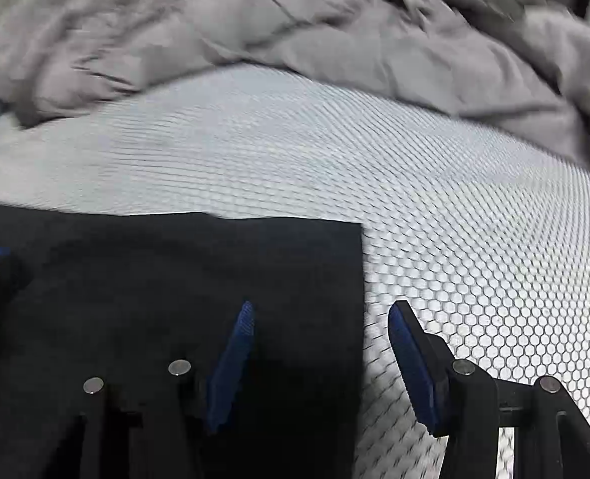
Prompt: what is distance of the bed located at 307,27 to the camera
A rough figure will do.
Response: Depth: 451 mm.

Prompt: i need the depth for the surface at 521,98
A rough figure will do.
Response: Depth: 326 mm.

Prompt: Please tell me the depth of the surface at 130,54 as seen from the camera. A rough figure will do.
Response: 427 mm, roughly.

Prompt: How far does the surface at 148,78 lie from the point of view of this shot? A rough figure will do.
Response: Approximately 440 mm.

Prompt: depth check: the surface at 552,59 beyond the surface at 96,47? Write 1 for yes and 0 for no.
Response: 0

Prompt: If you stretched a string from the surface at 552,59 straight to the bed located at 307,27, how long would it be? A rough figure will do.
Response: Around 422 mm, point to point.

Prompt: Say the depth of the surface at 223,45. A rough figure will do.
Response: Looks like 456 mm.

Prompt: distance from camera to the surface at 410,27? A rough figure will do.
Response: It's roughly 385 mm from the lens.

